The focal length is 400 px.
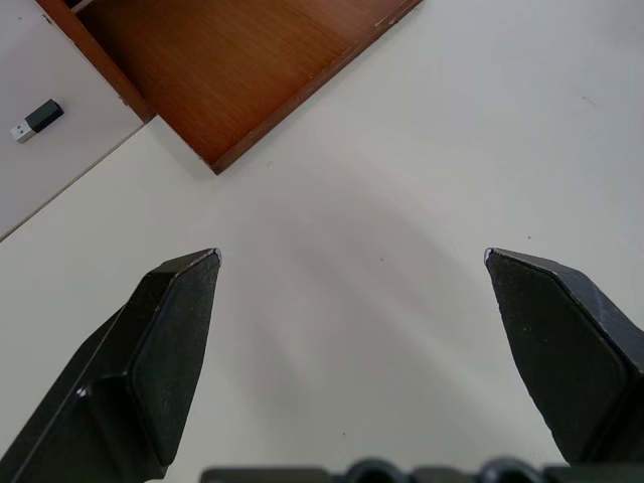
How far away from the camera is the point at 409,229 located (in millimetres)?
175

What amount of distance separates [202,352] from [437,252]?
0.364 feet

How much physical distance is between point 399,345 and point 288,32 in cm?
19.2

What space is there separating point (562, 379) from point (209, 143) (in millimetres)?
196

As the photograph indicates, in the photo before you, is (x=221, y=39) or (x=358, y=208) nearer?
(x=358, y=208)

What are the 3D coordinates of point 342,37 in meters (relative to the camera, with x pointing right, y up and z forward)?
(0.012, 0.118, 0.226)

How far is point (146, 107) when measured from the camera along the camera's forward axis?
0.238m

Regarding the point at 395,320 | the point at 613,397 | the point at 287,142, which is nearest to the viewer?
the point at 613,397

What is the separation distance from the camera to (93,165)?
234mm

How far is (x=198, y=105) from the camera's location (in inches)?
8.97

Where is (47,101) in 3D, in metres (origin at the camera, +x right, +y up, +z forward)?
(-0.182, 0.095, 0.260)

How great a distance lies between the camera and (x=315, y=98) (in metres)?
0.221

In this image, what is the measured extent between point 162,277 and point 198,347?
19 millimetres

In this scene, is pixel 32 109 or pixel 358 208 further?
pixel 32 109

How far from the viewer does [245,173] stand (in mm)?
210

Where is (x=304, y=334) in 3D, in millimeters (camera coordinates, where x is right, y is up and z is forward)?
(-7, -38, 163)

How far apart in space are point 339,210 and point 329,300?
4.4 cm

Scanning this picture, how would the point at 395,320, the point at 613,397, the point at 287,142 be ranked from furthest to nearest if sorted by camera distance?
1. the point at 287,142
2. the point at 395,320
3. the point at 613,397

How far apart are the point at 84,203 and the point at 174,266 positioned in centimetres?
17.7

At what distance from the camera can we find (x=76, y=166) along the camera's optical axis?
23.7cm

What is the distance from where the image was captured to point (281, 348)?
6.35 inches

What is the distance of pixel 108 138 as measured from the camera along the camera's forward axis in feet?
0.789

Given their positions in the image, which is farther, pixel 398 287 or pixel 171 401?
pixel 398 287
